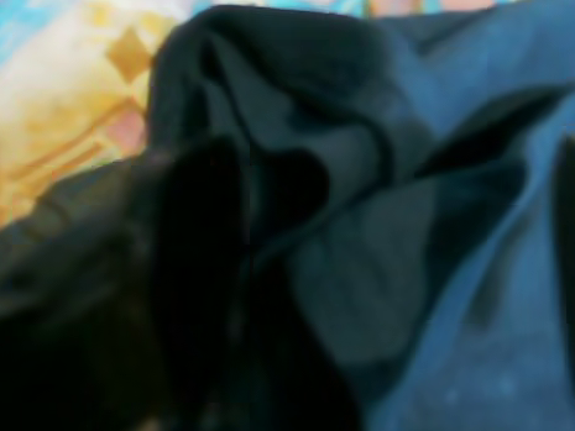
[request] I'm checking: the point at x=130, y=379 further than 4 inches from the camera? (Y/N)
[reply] N
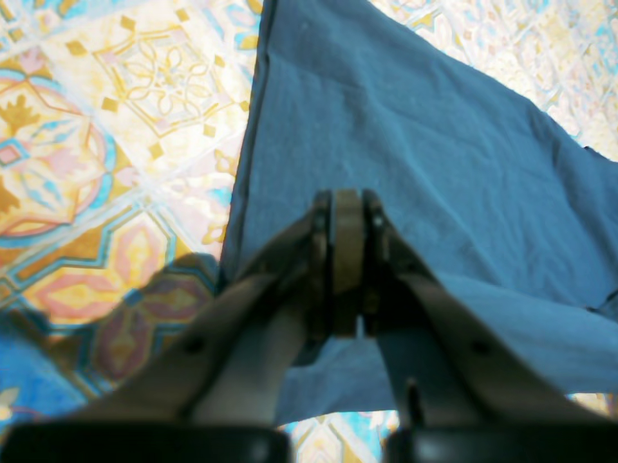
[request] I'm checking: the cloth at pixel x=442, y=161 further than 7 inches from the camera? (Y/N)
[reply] Y
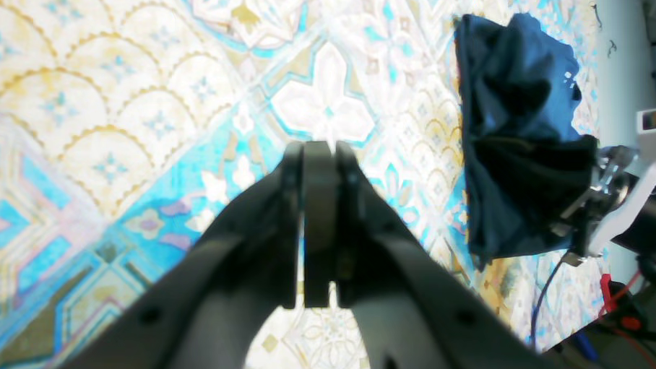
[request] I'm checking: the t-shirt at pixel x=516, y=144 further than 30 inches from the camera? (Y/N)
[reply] N
